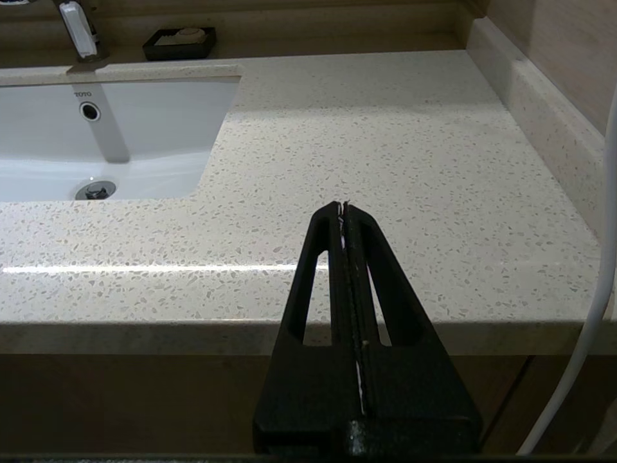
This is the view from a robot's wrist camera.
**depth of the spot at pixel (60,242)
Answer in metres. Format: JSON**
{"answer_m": 0.311}

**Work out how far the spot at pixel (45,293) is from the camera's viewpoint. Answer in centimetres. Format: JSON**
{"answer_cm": 27.2}

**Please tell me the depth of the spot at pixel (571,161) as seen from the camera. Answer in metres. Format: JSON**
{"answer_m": 0.302}

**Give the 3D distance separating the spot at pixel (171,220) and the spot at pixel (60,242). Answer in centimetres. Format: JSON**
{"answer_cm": 8.3}

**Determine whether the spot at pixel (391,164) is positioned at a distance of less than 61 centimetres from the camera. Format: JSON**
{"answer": true}

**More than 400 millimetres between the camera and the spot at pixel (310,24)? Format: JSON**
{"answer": true}

